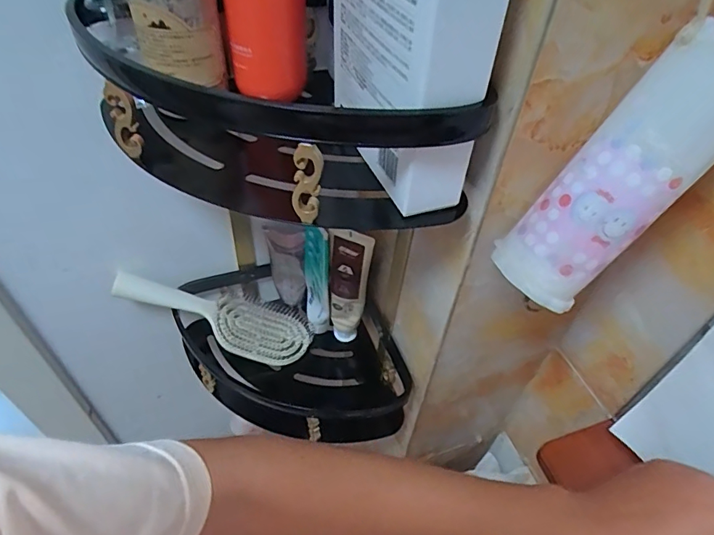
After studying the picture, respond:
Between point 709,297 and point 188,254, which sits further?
point 188,254

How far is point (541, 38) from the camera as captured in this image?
0.225 meters

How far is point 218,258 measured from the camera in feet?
1.836

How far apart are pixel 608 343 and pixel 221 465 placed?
0.350 metres

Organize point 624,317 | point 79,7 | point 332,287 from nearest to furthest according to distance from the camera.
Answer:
point 79,7 → point 624,317 → point 332,287

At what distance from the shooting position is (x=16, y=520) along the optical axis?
8.12 inches

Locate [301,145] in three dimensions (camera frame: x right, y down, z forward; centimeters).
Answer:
(-2.7, -6.0, 23.3)

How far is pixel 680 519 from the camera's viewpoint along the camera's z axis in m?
0.266

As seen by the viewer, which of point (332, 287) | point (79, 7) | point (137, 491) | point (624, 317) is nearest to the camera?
point (137, 491)

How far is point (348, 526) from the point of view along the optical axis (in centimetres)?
29.5

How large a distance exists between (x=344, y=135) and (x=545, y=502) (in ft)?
0.814

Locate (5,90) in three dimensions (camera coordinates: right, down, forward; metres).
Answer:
(-0.226, -0.114, 0.302)

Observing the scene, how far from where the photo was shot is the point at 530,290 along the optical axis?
0.948ft

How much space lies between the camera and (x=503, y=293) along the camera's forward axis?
1.247 feet

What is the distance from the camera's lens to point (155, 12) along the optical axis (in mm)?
282

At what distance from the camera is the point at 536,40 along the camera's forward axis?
225 millimetres

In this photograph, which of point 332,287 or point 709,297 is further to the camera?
point 332,287

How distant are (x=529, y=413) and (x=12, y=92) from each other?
1.999ft

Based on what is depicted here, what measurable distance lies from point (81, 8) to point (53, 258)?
0.291m

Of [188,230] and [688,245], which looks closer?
[688,245]

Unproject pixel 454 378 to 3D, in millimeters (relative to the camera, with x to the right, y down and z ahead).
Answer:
(98, 111, 471)

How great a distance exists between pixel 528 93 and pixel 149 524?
302 millimetres

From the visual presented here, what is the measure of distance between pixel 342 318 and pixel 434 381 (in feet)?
0.452
